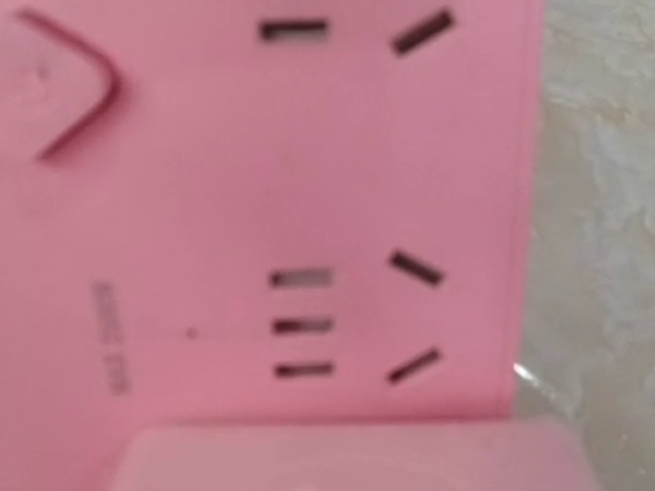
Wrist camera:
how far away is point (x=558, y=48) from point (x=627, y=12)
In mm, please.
54 mm.
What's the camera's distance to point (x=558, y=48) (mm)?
369 mm.
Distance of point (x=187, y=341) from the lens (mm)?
91 mm.
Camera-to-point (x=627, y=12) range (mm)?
385 mm.
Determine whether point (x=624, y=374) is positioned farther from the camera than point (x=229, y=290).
Yes.
